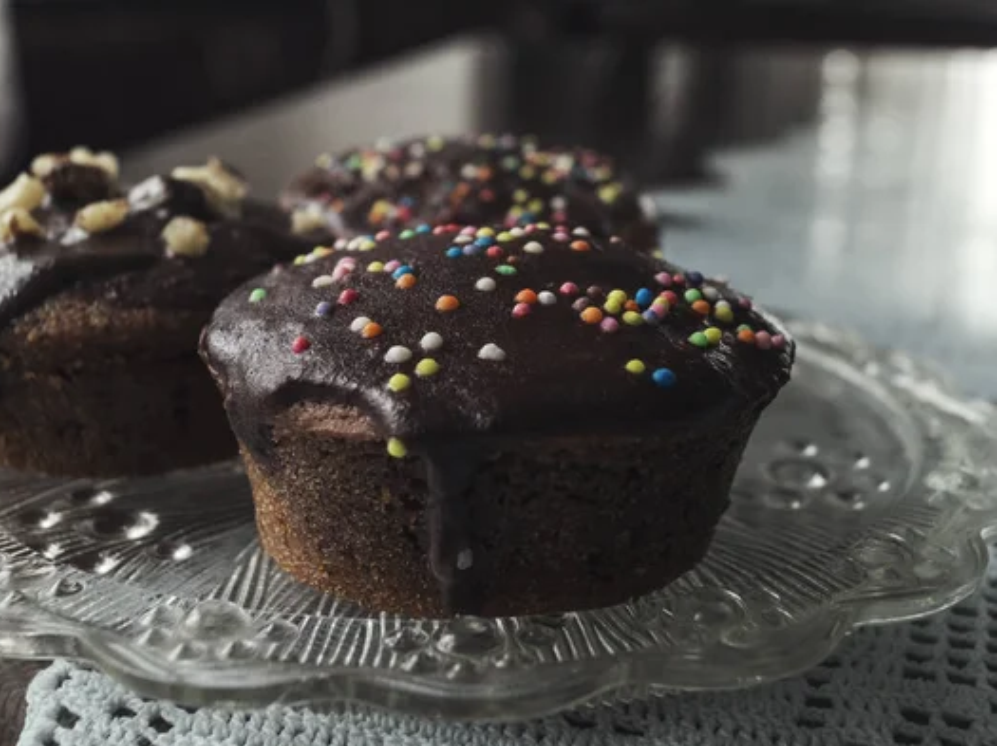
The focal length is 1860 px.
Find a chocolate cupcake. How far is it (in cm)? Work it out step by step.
Position in the image: (489, 418)
Endpoints: (232, 418), (756, 418)
Span in pixels = 756 - 232 = 524 px
Actual span ≈ 6.6 cm
Depth = focal length × actual span / span in pixels = 1860 × 6.6 / 524 = 23.4 cm
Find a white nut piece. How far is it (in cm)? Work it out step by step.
Position in the image: (213, 181)
Endpoints: (177, 167), (244, 194)
Span in pixels = √((244 - 177)² + (194 - 167)²) = 72 px
Actual span ≈ 1.1 cm
Depth = focal length × actual span / span in pixels = 1860 × 1.1 / 72 = 28.4 cm
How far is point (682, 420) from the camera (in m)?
0.227
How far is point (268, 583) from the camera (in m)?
0.244
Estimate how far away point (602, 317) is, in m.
0.236
